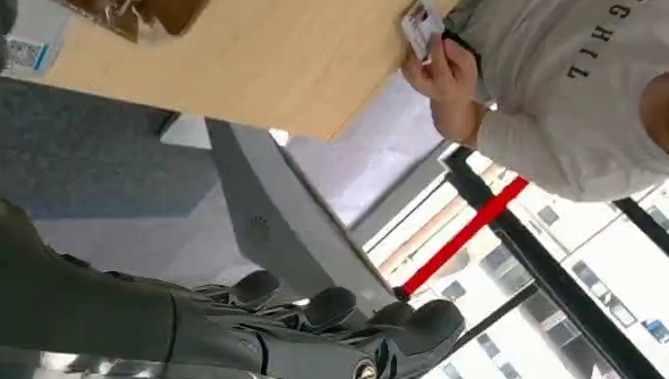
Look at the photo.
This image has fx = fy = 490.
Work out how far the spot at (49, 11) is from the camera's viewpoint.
1.0 feet
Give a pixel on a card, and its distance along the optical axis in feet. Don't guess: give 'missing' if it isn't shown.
(421, 25), 2.1 feet
